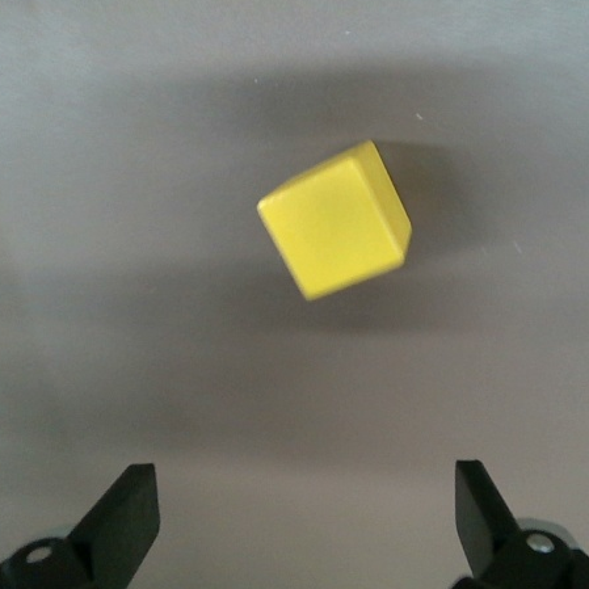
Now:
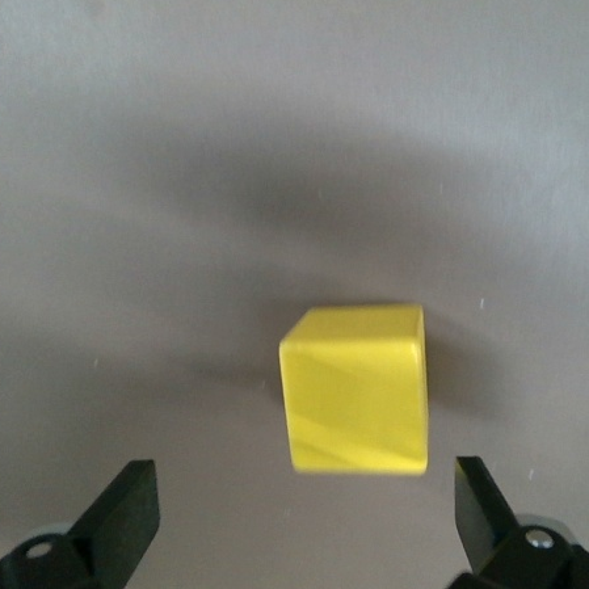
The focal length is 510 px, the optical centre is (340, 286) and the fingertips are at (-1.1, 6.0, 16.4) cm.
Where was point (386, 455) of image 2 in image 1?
[368, 259]
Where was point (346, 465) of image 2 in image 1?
[342, 275]
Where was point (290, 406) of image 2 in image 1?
[282, 244]
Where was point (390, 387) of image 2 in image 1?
[349, 200]
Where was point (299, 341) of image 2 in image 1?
[272, 195]
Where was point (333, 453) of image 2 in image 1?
[328, 269]
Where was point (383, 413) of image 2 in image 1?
[351, 228]
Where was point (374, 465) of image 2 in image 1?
[362, 270]
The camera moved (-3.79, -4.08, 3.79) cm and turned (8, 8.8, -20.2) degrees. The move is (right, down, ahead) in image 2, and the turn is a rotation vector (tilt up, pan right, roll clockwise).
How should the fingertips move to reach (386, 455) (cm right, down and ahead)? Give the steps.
Same point in image 1: (368, 259)
Lens distortion: small
With the camera's turn undone = (368, 259) rotated by (-8, -8.8, 20.2) degrees = (286, 327)
Parallax in y = 327 - 455 = -128 px
Pixels from centre = 327 - 286 = 41 px
Depth = (focal length × move down - pixels from centre × move ahead) / parallax = (510 × (-4.08) - 41 × 3.79) / (-128) = (-2080.8 - 155.39) / (-128) = -2236.19 / (-128) = 17.5 cm
Right of the camera = (x - centre x) × depth / focal length = (386 - 340) × 17.5 / 510 = 1.6 cm
Down from the camera = (y - centre y) × depth / focal length = (455 - 286) × 17.5 / 510 = 5.8 cm
From the fingertips = (right, down, depth) - fingertips = (1.6, 5.8, 17.5) - (-1.1, 6.0, 16.4) = (2.7, -0.2, 1.1) cm
Would closing now pinch that exact spot? maybe
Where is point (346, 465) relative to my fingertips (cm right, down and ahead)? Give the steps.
Same point in image 1: (342, 275)
Lens distortion: small
With the camera's turn undone = (342, 275) rotated by (-8, -8.8, 20.2) degrees = (256, 333)
Parallax in y = 333 - 465 = -132 px
Pixels from centre = 333 - 286 = 47 px
Depth = (focal length × move down - pixels from centre × move ahead) / parallax = (510 × (-4.08) - 47 × 3.79) / (-132) = (-2080.8 - 178.13) / (-132) = -2258.93 / (-132) = 17.1 cm
Right of the camera = (x - centre x) × depth / focal length = (346 - 340) × 17.1 / 510 = 0.2 cm
Down from the camera = (y - centre y) × depth / focal length = (465 - 286) × 17.1 / 510 = 6.0 cm
From the fingertips = (right, down, depth) - fingertips = (0.2, 6.0, 17.1) - (-1.1, 6.0, 16.4) = (1.3, 0.0, 0.7) cm
Would closing now pinch that exact spot? maybe
